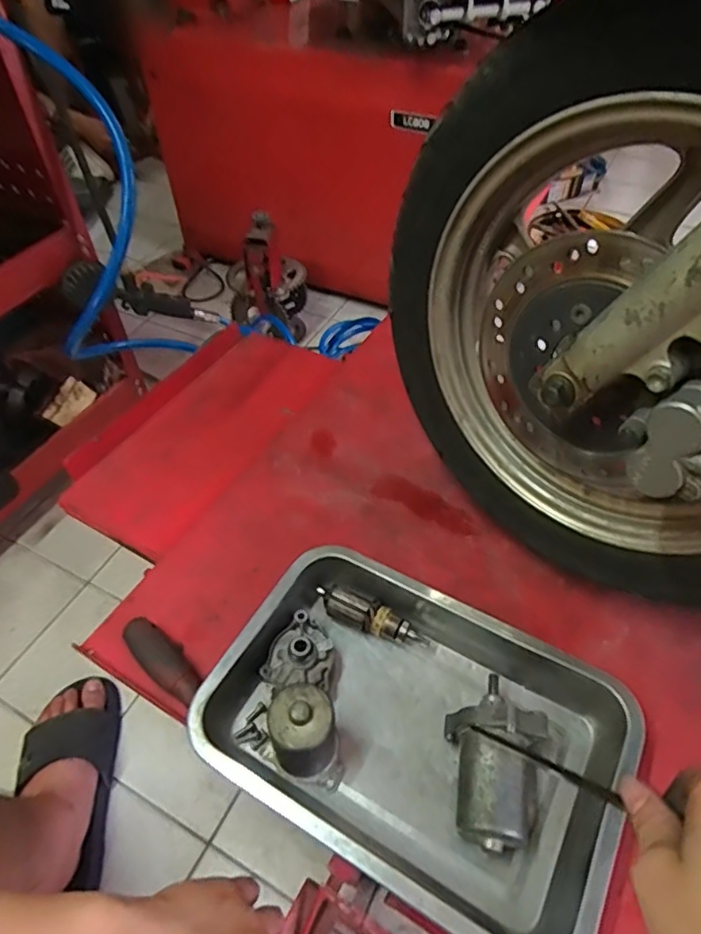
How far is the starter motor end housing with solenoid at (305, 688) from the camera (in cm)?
47.6
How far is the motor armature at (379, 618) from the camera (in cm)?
53.2
